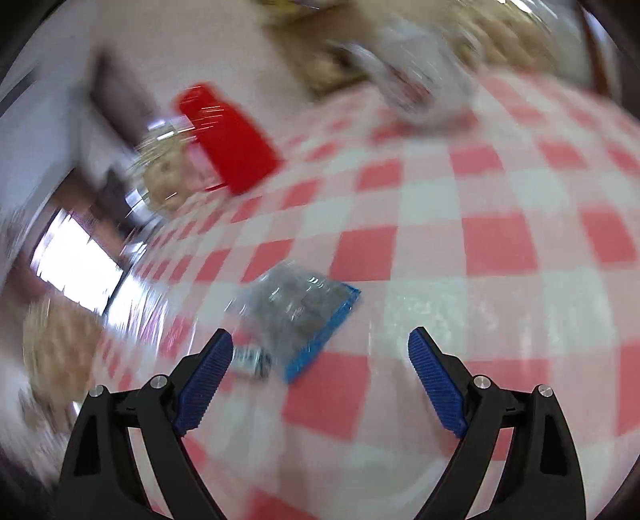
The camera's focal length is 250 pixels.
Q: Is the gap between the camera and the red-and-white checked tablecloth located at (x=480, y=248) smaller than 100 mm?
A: no
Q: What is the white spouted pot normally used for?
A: Brewing and pouring tea
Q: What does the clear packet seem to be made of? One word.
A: Plastic
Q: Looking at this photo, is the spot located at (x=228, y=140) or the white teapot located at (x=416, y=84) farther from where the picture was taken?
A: the spot located at (x=228, y=140)
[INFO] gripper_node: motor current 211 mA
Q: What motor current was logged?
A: 211 mA
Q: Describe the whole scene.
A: A gripper with two blue-padded fingers reaches over a table with a red-and-white checked covering. A small clear packet with a blue edge lies in front of it, with a bright red object and a white teapot farther back. The background is blurry, with a bright window-like area at the left.
